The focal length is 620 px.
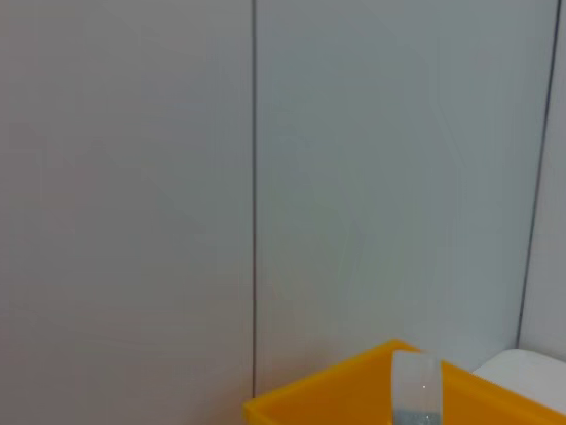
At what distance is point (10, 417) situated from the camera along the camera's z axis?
307 mm

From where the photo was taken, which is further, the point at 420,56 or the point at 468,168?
the point at 468,168

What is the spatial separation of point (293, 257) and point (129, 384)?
0.137m

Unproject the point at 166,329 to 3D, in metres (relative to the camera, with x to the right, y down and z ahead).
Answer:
(-0.068, 0.068, 0.364)

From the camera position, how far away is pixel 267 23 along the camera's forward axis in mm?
376

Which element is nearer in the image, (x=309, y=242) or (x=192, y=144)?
(x=192, y=144)

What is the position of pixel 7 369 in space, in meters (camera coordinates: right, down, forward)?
(-0.133, 0.076, 0.301)

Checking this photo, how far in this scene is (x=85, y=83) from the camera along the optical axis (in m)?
0.302

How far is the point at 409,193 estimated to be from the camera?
51.1 centimetres

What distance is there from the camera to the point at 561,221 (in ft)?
2.174

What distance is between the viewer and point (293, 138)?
1.336ft

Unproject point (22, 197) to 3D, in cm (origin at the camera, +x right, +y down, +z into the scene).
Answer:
(-12.1, -0.7, 29.0)

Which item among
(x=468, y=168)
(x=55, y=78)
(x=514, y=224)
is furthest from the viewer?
(x=514, y=224)

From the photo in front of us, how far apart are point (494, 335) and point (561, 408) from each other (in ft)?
0.350

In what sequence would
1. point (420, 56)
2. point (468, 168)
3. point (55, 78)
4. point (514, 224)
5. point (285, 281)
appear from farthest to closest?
point (514, 224) → point (468, 168) → point (420, 56) → point (285, 281) → point (55, 78)

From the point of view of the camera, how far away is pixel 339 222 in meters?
0.455

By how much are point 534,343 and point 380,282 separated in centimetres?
29.3

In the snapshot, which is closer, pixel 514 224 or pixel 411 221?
pixel 411 221

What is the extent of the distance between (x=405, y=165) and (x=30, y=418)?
1.060ft

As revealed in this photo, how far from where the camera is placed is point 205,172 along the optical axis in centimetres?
36.3

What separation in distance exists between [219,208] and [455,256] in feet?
0.950

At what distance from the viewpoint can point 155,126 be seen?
334 millimetres

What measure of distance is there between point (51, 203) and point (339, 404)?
225 millimetres
